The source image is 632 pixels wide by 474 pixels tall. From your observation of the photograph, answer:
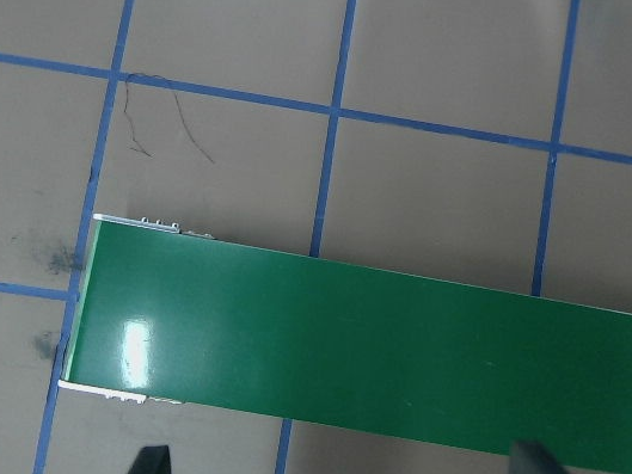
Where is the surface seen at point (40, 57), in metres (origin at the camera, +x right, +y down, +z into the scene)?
(-0.297, -0.193, 0.588)

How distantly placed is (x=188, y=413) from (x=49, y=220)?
0.248m

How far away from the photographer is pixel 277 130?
598 mm

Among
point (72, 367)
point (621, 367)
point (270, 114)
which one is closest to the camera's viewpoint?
point (72, 367)

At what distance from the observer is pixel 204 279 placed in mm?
506

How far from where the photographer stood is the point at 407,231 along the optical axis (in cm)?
59.6

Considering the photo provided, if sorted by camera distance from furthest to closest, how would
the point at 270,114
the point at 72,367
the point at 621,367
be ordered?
the point at 270,114
the point at 621,367
the point at 72,367

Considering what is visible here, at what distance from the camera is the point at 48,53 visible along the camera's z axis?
23.21 inches

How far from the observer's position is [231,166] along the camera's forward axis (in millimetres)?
590

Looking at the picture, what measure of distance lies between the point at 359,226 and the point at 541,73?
10.57 inches

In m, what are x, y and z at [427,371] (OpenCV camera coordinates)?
(0.102, 0.125, 0.511)

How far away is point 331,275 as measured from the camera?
1.691 ft

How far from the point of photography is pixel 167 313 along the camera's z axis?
0.501 m

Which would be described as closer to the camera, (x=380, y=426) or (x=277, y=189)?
(x=380, y=426)

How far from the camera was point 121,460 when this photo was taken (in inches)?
21.51

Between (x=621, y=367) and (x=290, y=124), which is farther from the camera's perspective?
(x=290, y=124)

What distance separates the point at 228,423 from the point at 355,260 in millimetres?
213

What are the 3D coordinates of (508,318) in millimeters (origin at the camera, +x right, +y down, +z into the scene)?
(180, 76, 523)

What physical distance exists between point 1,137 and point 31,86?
6.3 centimetres

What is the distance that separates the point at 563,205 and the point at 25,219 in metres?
0.574

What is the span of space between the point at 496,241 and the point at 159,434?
0.407 meters

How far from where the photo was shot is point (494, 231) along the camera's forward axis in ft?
1.978
